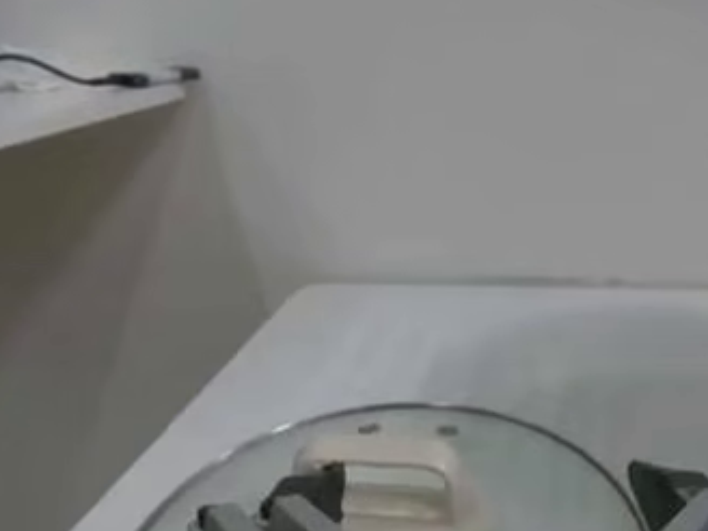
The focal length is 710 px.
The spot at pixel (x=262, y=450) sits 48.2 centimetres from the camera.
Measured from the camera, the spot at pixel (x=488, y=130) is 66.1 centimetres away.
Straight-line distance, the spot at pixel (x=376, y=294) to the spot at pixel (x=588, y=255): 21.2 centimetres.
The z-distance from the camera to the spot at pixel (x=376, y=294) is 71.0 centimetres.
